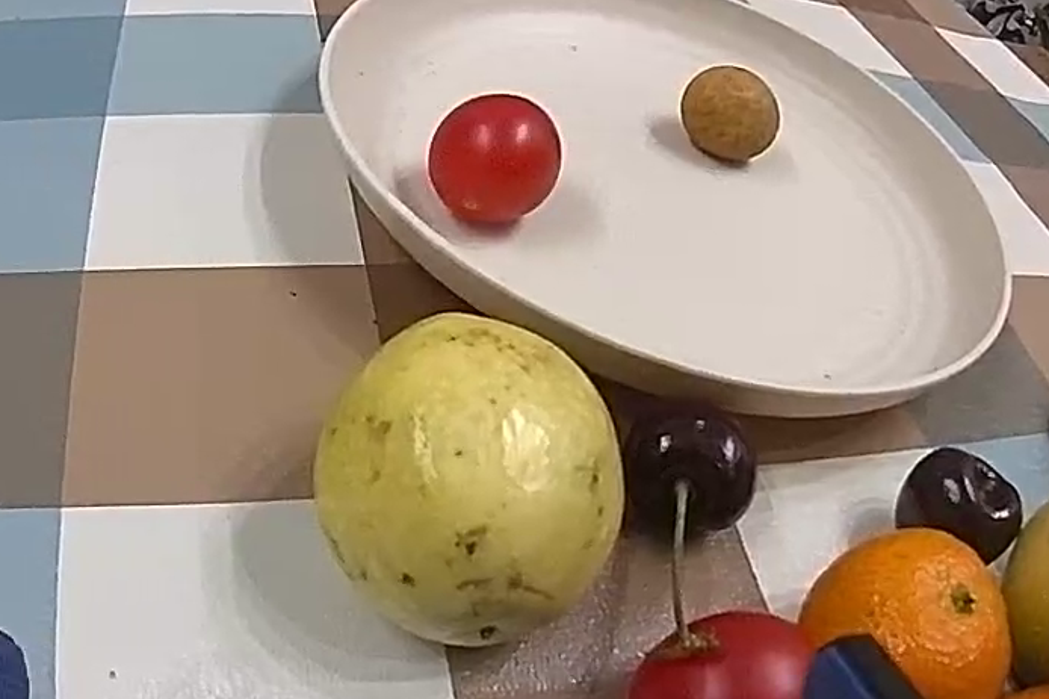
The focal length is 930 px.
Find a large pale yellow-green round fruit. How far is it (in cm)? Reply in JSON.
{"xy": [466, 477], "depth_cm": 12.6}
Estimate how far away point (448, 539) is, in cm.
12.6
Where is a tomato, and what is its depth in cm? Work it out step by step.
Pixel: (492, 150)
Opposite edges: (446, 206), (541, 111)
Apparent size = sqrt((541 - 446)^2 + (206 - 111)^2) = 134 px
Physical size ≈ 3.2 cm
Depth = focal length * physical size / apparent size = 930 * 3.2 / 134 = 22.2 cm
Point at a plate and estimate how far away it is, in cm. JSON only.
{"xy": [835, 273], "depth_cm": 24.0}
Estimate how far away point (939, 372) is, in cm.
17.9
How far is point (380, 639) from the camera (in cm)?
15.4
